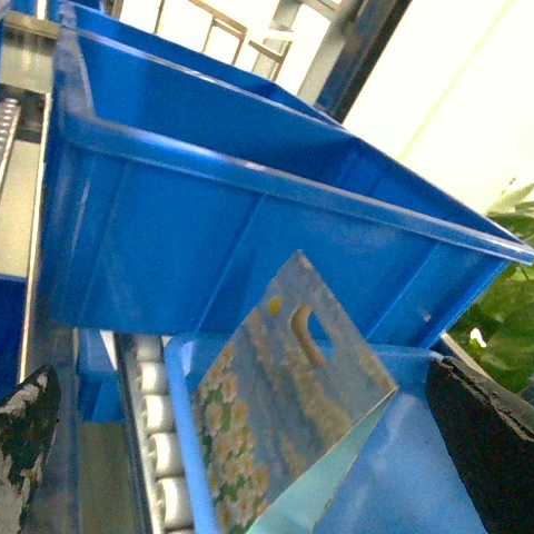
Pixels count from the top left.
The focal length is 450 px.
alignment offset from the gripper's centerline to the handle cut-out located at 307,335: right by 1.9 inches, down by 3.5 inches
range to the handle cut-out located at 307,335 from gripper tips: 6.5 inches
